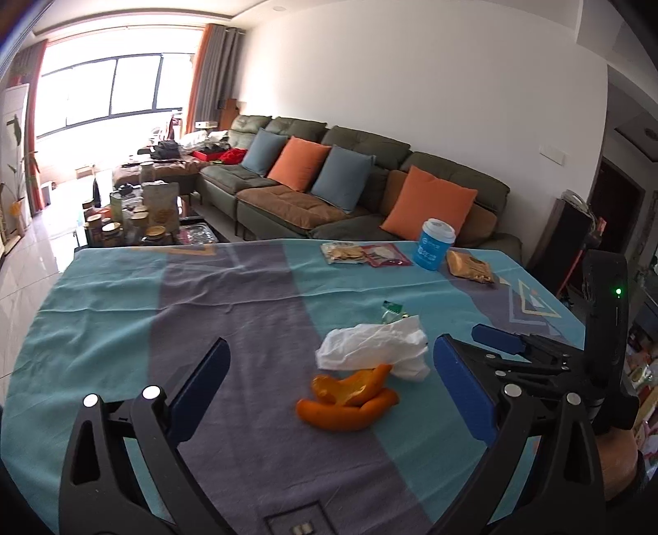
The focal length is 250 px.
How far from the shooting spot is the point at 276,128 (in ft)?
6.975

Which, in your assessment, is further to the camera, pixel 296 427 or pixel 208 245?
pixel 208 245

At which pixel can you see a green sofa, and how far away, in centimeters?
(370, 144), 162.6 centimeters

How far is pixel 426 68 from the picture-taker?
4.408ft

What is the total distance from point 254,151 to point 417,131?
4.578 feet

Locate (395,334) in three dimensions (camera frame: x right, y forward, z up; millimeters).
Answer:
(57, 215, -60)

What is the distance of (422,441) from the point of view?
0.158 meters

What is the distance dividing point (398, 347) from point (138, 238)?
3.217 feet

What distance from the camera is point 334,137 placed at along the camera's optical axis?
1808mm

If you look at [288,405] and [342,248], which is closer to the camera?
[288,405]

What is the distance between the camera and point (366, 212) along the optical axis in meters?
1.602

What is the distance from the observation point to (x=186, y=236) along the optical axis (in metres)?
0.900

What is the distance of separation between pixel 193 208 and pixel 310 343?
229.5 centimetres

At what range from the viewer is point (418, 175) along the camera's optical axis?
1.326 m

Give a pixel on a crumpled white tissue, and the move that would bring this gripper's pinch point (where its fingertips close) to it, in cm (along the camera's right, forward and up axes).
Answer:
[374,350], offset (3.8, 8.0, -3.8)

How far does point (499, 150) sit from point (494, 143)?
62mm

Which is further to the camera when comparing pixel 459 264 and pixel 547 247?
pixel 547 247

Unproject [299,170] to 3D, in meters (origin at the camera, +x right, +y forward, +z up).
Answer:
(-0.231, 1.750, 0.703)

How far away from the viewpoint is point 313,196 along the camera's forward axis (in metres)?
1.695

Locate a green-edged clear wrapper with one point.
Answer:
(392,310)
